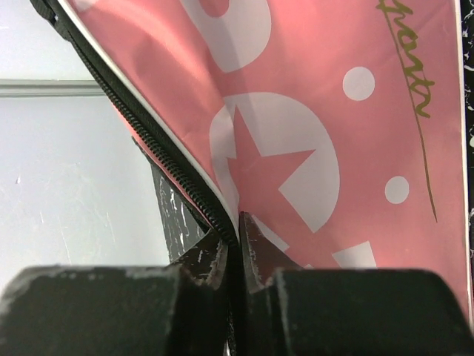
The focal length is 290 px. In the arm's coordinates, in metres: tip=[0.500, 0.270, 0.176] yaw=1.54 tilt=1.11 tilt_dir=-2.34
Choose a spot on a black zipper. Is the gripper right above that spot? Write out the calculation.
Black zipper: at (132, 110)
Going straight down, the gripper lands at: (350, 191)
Gap right in the image ≈ 0.003 m
Gap up in the image ≈ 0.054 m
Image right, in the arm's axes = (cos(yaw), sin(yaw)) = (cos(1.54), sin(1.54)) = (0.031, 1.000)
Image up, in the arm's axes = (-sin(yaw), cos(yaw)) = (-1.000, 0.031)
Move = gap right * image right + gap up * image up = 0.003 * (0.031, 1.000) + 0.054 * (-1.000, 0.031) = (-0.054, 0.005) m
Goal = tip + move = (0.500, 0.270) + (-0.054, 0.005) = (0.446, 0.275) m
Distance to move = sqrt((-0.054)^2 + 0.005^2) = 0.054 m
Lined up (within 0.02 m)? 0.054 >= 0.02, so no
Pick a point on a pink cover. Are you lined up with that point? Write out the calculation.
Pink cover: at (316, 109)
Going straight down, the gripper lands at: (350, 191)
Gap right in the image ≈ -0.017 m
Gap up in the image ≈ 0.056 m
Image right, in the arm's axes = (cos(yaw), sin(yaw)) = (cos(1.54), sin(1.54)) = (0.031, 1.000)
Image up, in the arm's axes = (-sin(yaw), cos(yaw)) = (-1.000, 0.031)
Move = gap right * image right + gap up * image up = -0.017 * (0.031, 1.000) + 0.056 * (-1.000, 0.031) = (-0.057, -0.015) m
Goal = tip + move = (0.500, 0.270) + (-0.057, -0.015) = (0.443, 0.255) m
Distance to move = sqrt((-0.057)^2 + (-0.015)^2) = 0.059 m
Lined up (within 0.02 m)? 0.059 >= 0.02, so no
